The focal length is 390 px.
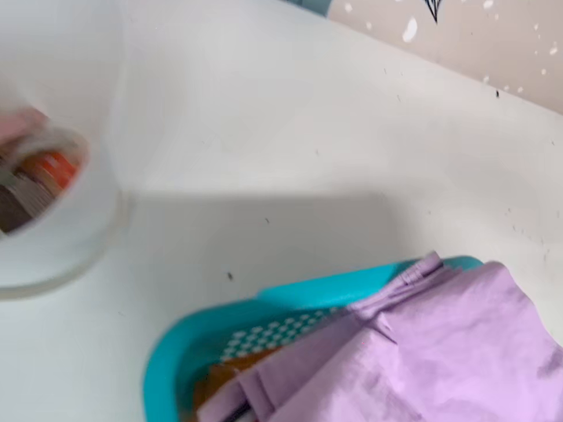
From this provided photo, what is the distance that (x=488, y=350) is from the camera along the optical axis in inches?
8.46

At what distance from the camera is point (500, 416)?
0.209 metres

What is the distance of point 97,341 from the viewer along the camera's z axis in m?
0.285

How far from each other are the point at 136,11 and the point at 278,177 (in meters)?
0.179

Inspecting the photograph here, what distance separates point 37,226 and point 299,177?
9.18 inches

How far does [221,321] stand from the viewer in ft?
0.702

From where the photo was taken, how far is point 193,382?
21.3 cm

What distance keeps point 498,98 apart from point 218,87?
43.6cm

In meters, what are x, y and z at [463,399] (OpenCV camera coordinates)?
(0.109, 0.107, 0.210)

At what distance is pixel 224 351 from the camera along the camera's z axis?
22.8cm

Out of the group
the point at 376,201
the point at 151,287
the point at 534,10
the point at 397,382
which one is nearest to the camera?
the point at 397,382

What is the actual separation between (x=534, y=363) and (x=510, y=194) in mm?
351

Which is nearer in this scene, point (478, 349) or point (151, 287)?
point (478, 349)

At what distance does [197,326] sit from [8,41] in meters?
0.174

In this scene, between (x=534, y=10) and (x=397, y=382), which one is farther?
(x=534, y=10)

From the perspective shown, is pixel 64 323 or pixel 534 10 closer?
pixel 64 323

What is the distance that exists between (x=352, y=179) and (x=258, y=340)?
224 millimetres

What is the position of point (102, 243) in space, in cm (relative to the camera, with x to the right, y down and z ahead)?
(-12.2, 2.4, 30.8)

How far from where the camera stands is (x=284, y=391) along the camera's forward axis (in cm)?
17.2

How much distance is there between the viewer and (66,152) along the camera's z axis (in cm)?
29.0

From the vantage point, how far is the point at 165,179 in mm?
344

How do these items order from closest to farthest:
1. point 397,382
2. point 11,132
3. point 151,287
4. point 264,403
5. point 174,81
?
point 264,403 < point 397,382 < point 11,132 < point 151,287 < point 174,81

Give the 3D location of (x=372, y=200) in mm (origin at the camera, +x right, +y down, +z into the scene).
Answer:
(100, -10, 412)
